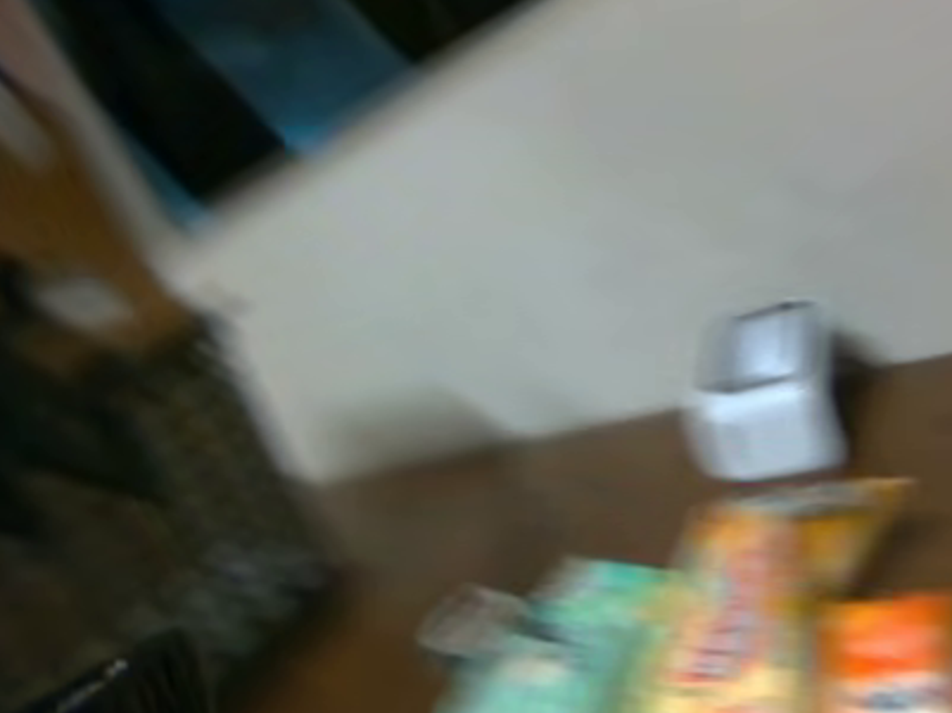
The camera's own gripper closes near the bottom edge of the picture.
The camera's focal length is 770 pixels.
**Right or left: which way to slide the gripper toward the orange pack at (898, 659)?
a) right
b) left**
a

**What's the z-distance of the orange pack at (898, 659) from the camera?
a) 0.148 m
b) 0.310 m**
b

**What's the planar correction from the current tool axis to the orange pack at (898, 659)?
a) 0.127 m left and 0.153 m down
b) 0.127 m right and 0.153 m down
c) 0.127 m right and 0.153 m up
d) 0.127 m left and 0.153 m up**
b

